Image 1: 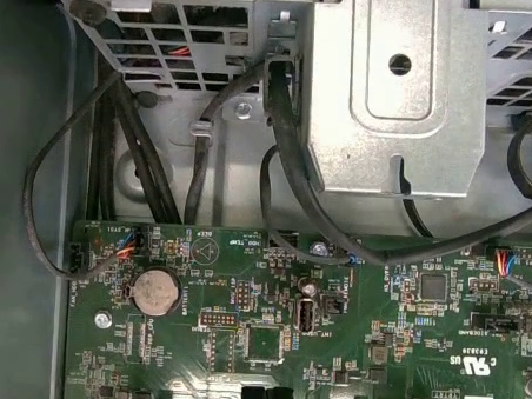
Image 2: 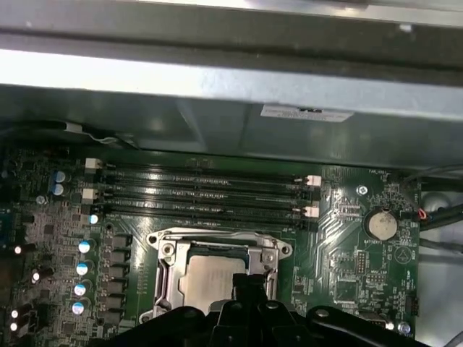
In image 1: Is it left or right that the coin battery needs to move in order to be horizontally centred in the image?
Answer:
right
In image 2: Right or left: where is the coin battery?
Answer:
right
